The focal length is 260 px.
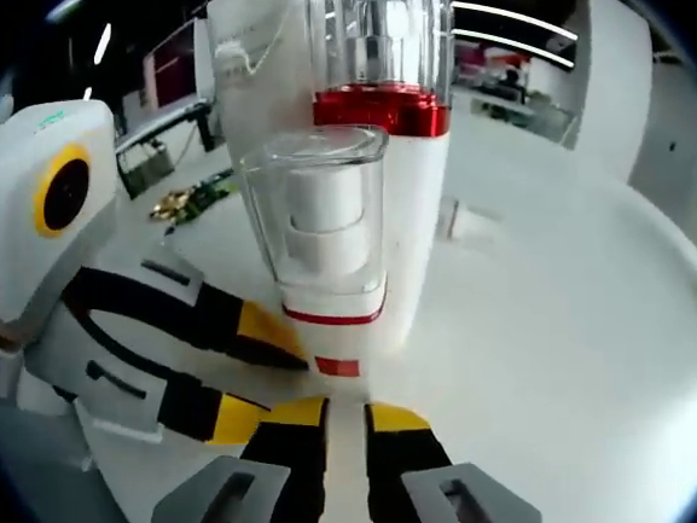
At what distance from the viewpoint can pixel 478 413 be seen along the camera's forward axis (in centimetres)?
10.6

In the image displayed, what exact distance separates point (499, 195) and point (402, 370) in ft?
0.85

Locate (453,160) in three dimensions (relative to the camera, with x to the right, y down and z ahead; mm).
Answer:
(162, -161, 355)

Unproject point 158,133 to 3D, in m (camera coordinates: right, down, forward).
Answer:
(-0.437, -0.311, 0.419)

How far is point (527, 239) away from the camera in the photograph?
20.9 centimetres

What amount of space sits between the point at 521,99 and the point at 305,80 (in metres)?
3.69

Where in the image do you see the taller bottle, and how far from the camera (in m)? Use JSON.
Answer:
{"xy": [388, 125], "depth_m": 0.056}

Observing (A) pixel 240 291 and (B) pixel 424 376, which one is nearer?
(B) pixel 424 376

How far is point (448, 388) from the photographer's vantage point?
11.9 cm

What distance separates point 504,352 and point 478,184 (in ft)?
0.78

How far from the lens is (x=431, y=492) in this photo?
0.130 feet

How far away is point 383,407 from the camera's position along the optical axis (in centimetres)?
9.3

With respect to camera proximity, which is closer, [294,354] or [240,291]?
[294,354]

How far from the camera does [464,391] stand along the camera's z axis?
116 millimetres

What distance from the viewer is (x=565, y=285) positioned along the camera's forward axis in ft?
0.54

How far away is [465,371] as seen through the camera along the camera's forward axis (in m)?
0.12

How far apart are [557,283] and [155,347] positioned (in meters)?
0.33

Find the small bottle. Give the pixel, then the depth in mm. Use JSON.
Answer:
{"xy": [314, 230], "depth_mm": 54}

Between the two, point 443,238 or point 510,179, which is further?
point 510,179
